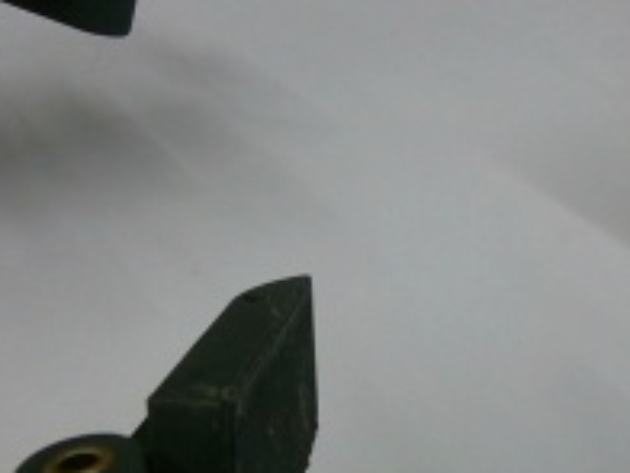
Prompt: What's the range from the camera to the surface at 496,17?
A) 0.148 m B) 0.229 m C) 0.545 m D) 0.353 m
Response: D

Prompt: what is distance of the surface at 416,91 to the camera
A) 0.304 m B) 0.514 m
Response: A

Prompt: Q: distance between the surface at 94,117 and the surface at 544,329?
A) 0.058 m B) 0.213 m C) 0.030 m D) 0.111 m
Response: B

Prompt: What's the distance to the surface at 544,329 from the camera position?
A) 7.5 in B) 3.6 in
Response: A

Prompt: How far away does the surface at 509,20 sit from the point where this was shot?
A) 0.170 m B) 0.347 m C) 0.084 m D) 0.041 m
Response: B

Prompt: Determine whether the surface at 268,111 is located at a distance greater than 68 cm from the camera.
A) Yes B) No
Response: B

